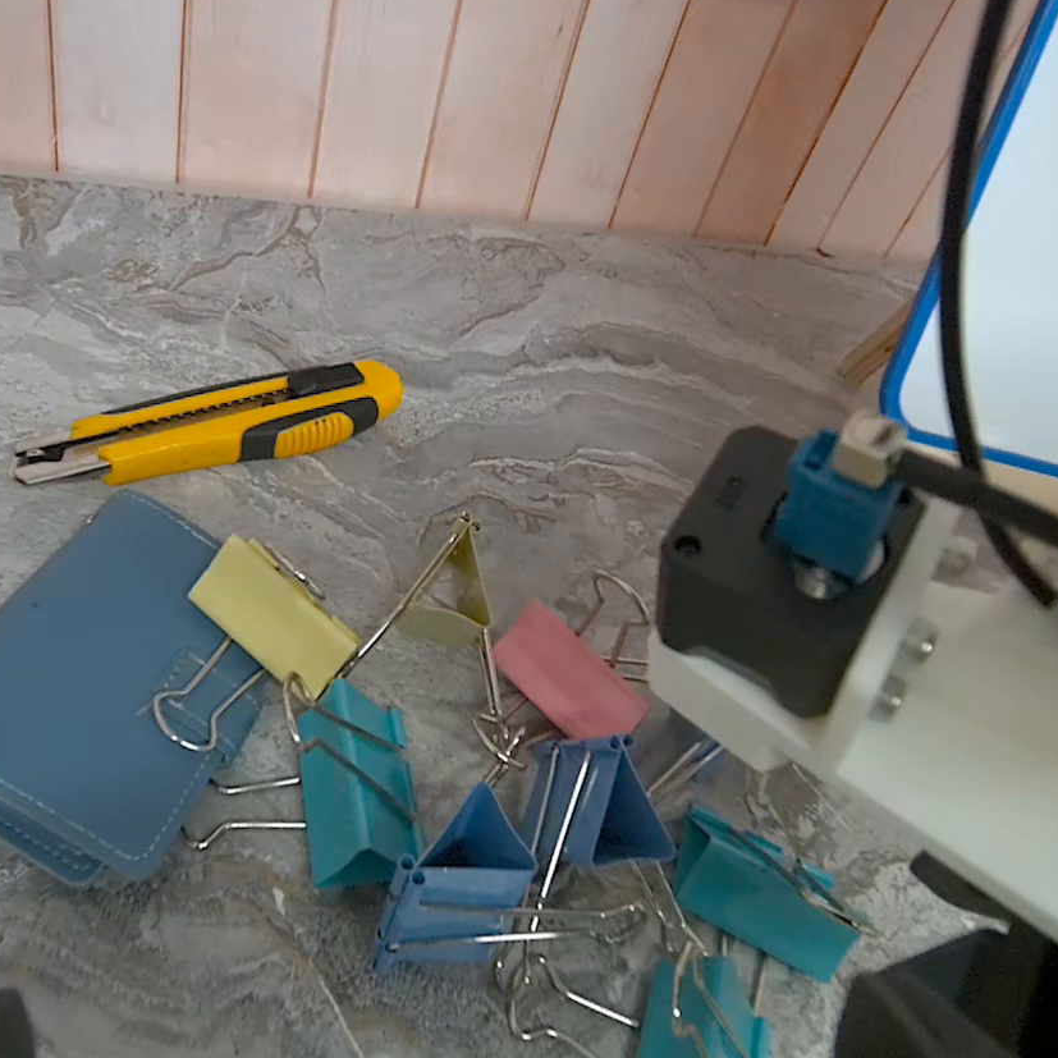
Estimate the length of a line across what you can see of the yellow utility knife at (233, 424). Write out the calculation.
Actual size ≈ 14.9 cm
Edges: (15, 464), (404, 393)
Size in the image = sqrt((404 - 15)^2 + (464 - 393)^2) = 395 px
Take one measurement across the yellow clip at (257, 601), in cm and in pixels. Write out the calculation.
Actual size ≈ 5.0 cm
Edges: (213, 560), (336, 676)
Size in the image = sqrt((336 - 213)^2 + (676 - 560)^2) = 169 px
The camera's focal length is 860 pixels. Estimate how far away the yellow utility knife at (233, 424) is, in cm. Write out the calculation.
Depth = focal length * actual size / size in the image = 860 * 14.9 / 395 = 32.4 cm
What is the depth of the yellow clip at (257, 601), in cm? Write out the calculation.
Depth = focal length * actual size / size in the image = 860 * 5.0 / 169 = 25.4 cm
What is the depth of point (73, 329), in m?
0.36
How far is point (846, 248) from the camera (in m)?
0.66
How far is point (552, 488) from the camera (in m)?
0.37
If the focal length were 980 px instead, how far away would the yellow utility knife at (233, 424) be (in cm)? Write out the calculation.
Depth = focal length * actual size / size in the image = 980 * 14.9 / 395 = 37.0 cm
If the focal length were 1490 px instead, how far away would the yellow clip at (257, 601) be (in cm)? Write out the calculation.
Depth = focal length * actual size / size in the image = 1490 * 5.0 / 169 = 44.1 cm
